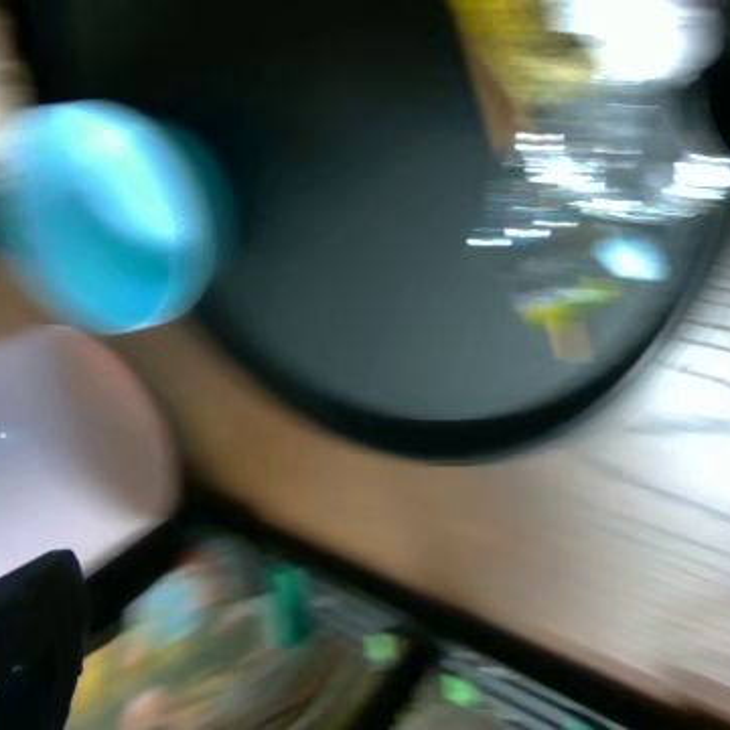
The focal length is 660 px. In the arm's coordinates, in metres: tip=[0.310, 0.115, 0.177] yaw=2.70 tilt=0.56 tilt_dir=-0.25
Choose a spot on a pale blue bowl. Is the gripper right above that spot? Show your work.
Pale blue bowl: pixel (106, 211)
Where the gripper would land: (693, 244)
Error right in the image ≈ -0.324 m
Error up in the image ≈ -0.042 m (measured parallel to the ground, though from here the point appears above the landing spot)
Image right, in the arm's axes = (cos(yaw), sin(yaw)) = (cos(2.70), sin(2.70)) = (-0.904, 0.427)
Image up, in the arm's axes = (-sin(yaw), cos(yaw)) = (-0.427, -0.904)
Move = error right × image right + error up × image up = -0.324 × (-0.904, 0.427) + (-0.042) × (-0.427, -0.904) = (0.311, -0.100) m
Goal = tip + move = (0.310, 0.115) + (0.311, -0.100) = (0.621, 0.015) m
Length of the move = √(0.311² + (-0.100)²) = 0.327 m
Lined up (within 0.02 m)? 0.327 ≥ 0.02, so no
